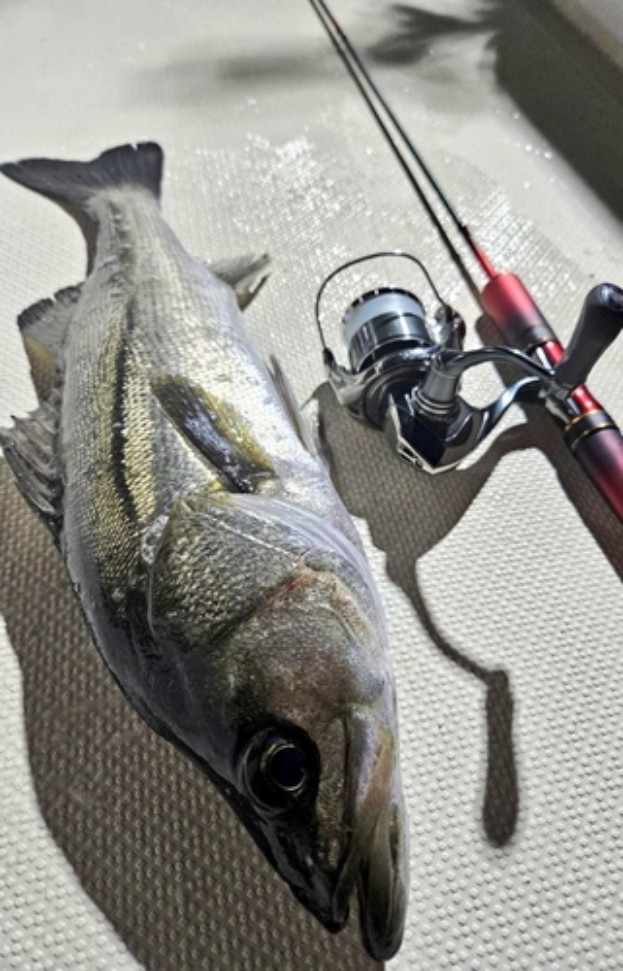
### Looking at the rod grip at <515, 313>, how wide is it?
around 2.8 cm

